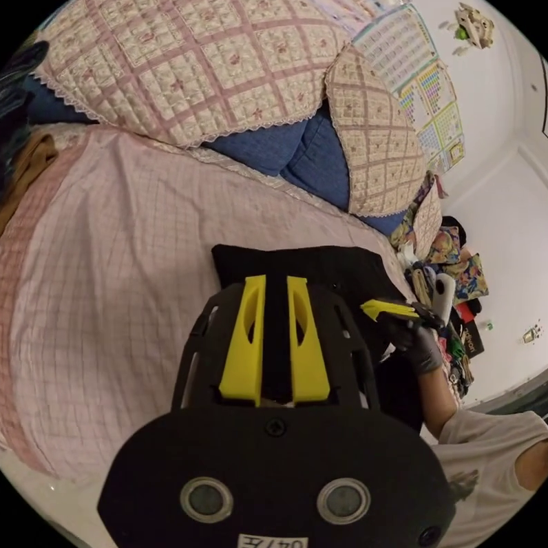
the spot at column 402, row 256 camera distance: 138.0 centimeters.
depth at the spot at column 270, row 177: 71.0 centimeters.
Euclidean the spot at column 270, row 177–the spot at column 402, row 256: 128.0 centimeters.
